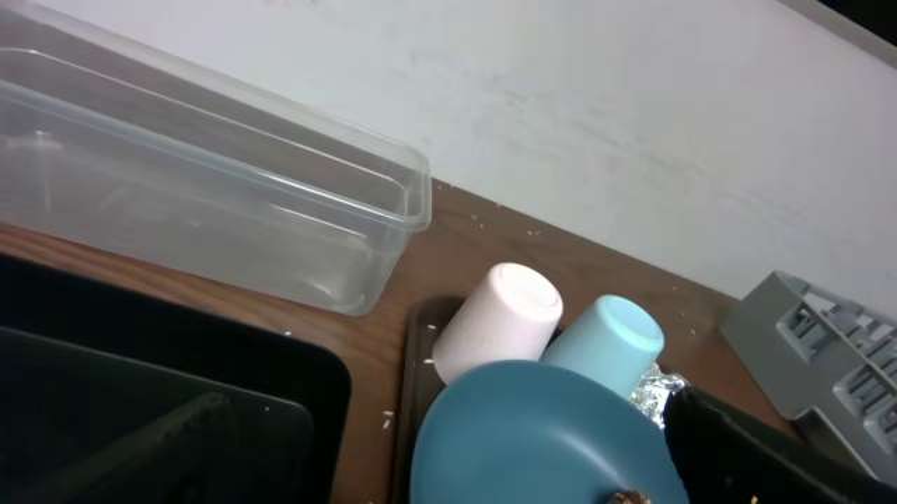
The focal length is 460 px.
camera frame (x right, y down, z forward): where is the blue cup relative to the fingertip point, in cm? [10.9, 3.2, 22.0]
